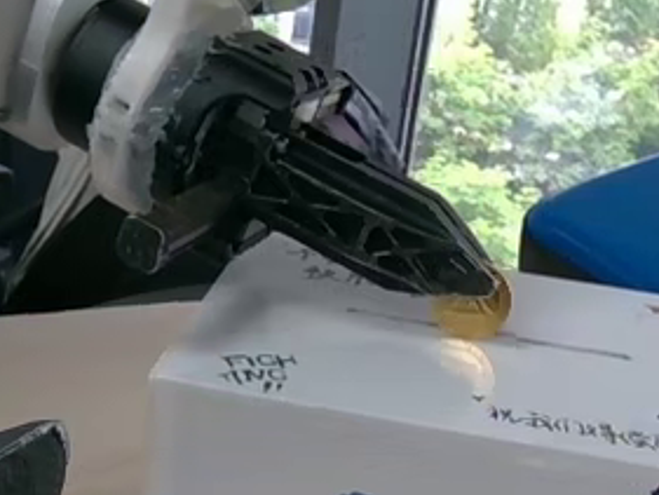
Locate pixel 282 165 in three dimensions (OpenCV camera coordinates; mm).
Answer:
(-13, -22, 265)

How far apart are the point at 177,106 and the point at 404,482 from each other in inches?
4.78

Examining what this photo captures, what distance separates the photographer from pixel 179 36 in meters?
0.260

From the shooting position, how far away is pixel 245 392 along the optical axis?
221 mm

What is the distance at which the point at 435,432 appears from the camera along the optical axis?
21.8cm

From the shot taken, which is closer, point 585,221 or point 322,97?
point 322,97

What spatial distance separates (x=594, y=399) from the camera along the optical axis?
0.241 metres

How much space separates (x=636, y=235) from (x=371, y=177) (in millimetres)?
176

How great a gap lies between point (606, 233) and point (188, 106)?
0.210 m

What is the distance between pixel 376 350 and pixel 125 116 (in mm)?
95

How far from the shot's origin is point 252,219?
27.7 cm

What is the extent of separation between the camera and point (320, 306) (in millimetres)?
267

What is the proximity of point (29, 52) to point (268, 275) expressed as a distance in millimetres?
101

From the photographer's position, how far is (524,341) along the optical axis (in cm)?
26.6

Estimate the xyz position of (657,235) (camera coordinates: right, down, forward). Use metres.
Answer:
(0.136, -0.004, 0.396)

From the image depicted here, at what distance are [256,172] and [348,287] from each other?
4.5 centimetres

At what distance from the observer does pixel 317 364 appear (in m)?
0.238

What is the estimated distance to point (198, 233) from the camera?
27.3 centimetres

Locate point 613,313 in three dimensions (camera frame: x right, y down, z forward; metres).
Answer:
(0.088, 0.021, 0.293)

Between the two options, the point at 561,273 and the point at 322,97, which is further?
the point at 561,273
